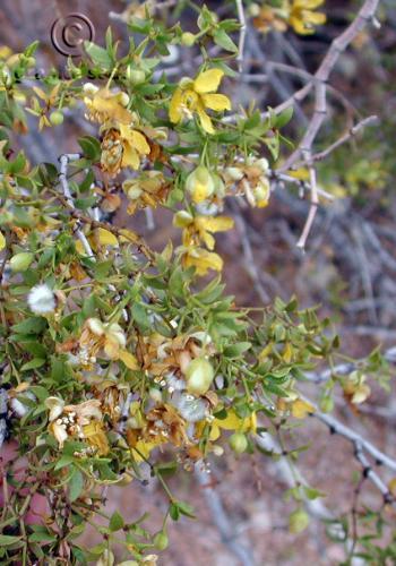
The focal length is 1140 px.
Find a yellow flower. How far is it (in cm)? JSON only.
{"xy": [199, 99], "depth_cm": 25.2}
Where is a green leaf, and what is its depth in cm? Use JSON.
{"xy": [31, 326], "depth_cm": 24.6}
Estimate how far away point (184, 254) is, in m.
0.250
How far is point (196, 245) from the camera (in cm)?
25.5
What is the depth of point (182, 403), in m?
0.244
